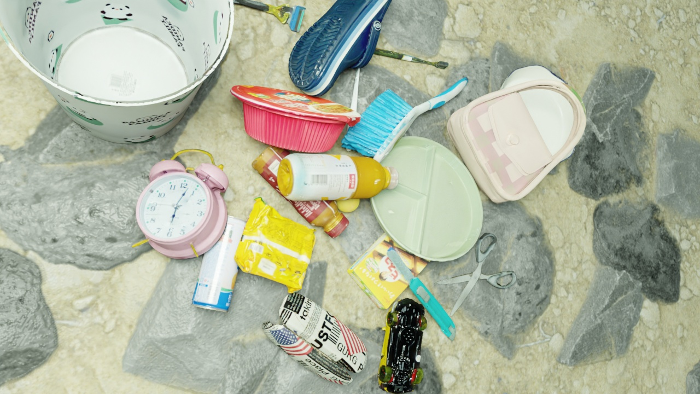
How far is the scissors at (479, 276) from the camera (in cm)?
91.9
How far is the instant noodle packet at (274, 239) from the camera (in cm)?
74.6
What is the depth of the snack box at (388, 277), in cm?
84.5
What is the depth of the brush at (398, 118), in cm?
88.5
